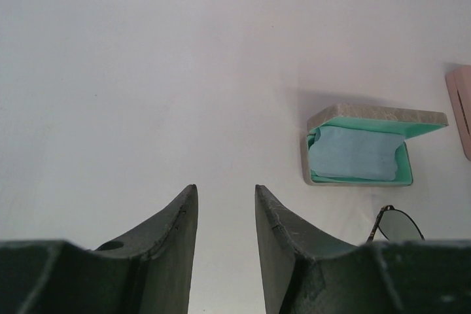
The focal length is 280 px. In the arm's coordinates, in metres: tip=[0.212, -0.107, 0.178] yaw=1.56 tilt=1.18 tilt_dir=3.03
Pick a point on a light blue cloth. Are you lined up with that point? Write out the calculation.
Light blue cloth: at (349, 153)
Where the gripper would land if it went straight down: (187, 217)
Error right in the image ≈ 0.210 m
Error up in the image ≈ 0.087 m
Image right, in the arm's axes = (cos(yaw), sin(yaw)) = (cos(1.56), sin(1.56)) = (0.011, 1.000)
Image up, in the arm's axes = (-sin(yaw), cos(yaw)) = (-1.000, 0.011)
Move = error right × image right + error up × image up = 0.210 × (0.011, 1.000) + 0.087 × (-1.000, 0.011) = (-0.085, 0.211) m
New position = tip + move = (0.212, -0.107) + (-0.085, 0.211) = (0.127, 0.104) m
Distance to move = √((-0.085)² + 0.211²) = 0.227 m
Lined up (within 0.02 m)? 0.227 ≥ 0.02, so no
